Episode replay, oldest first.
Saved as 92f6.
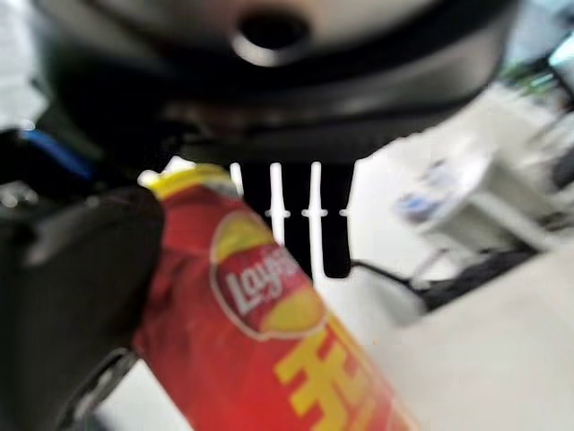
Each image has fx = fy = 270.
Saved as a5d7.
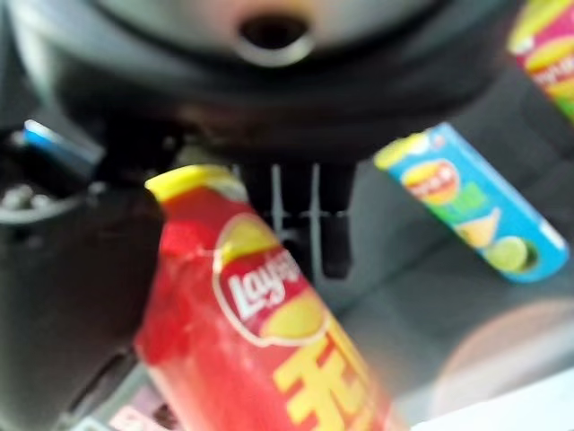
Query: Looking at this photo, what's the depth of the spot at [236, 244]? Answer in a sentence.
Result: Relative to the camera, the spot at [236, 244] sits at a depth of 8.0 cm.
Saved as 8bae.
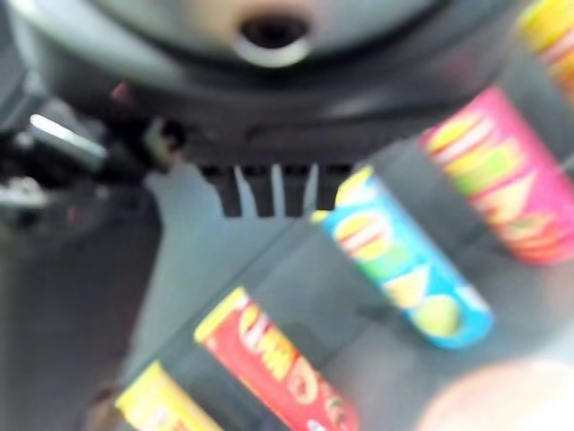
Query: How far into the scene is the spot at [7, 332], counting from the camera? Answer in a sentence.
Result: Looking through the camera, the spot at [7, 332] is about 6.1 cm away.
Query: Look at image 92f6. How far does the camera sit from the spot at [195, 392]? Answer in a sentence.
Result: The depth of the spot at [195, 392] is 6.5 cm.
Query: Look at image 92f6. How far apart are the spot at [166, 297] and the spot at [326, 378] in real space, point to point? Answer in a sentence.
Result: The distance separating the spot at [166, 297] and the spot at [326, 378] is roughly 4.5 cm.
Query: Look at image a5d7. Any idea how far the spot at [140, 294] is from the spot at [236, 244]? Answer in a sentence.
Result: The distance of the spot at [140, 294] from the spot at [236, 244] is about 2.7 cm.
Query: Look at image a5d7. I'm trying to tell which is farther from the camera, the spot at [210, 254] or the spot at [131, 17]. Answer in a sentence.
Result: Comparing the spot at [210, 254] with the spot at [131, 17], the object at greater depth is the spot at [210, 254].
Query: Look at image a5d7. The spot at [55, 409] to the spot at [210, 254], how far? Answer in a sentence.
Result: The segment joining the spot at [55, 409] and the spot at [210, 254] has a length of 4.5 cm.
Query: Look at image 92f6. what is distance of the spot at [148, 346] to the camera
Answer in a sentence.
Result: The spot at [148, 346] appears at a camera distance of 6.8 cm.
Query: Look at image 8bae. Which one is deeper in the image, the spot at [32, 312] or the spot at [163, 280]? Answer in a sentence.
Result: Out of the spot at [163, 280] and the spot at [32, 312], the one further from the camera is the spot at [163, 280].
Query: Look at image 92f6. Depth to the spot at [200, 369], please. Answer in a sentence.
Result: By my estimate, the spot at [200, 369] is 6.5 cm from the camera.
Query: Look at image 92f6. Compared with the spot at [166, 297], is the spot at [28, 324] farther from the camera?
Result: No.
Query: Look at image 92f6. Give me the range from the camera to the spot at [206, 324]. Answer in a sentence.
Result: The spot at [206, 324] lies at roughly 6.6 cm from the camera.
